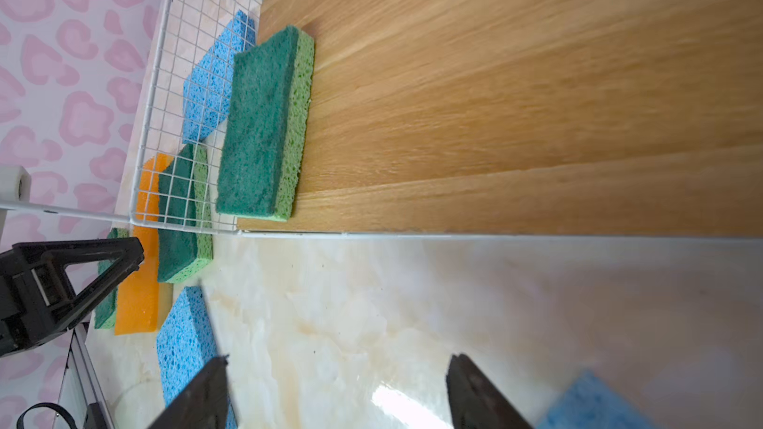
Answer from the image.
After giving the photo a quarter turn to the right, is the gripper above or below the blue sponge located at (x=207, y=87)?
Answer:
Below
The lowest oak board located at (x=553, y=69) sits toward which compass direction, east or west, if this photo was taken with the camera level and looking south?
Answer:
West
